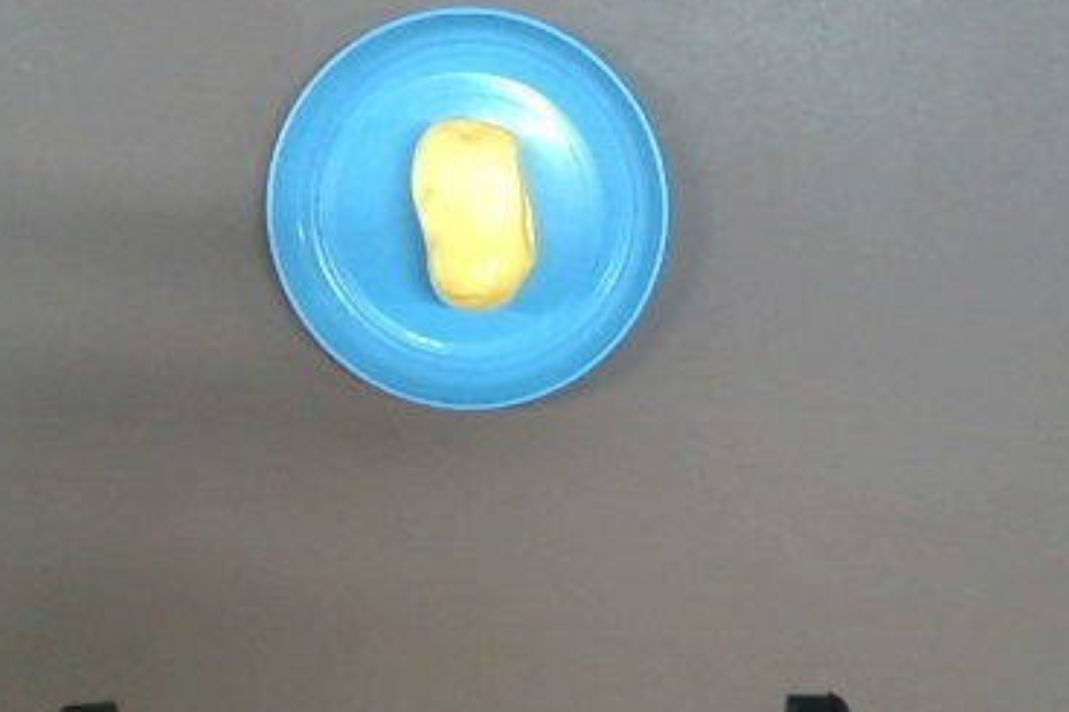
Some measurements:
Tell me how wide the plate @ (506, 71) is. About 19.5 cm
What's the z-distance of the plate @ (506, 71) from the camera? About 54.7 cm
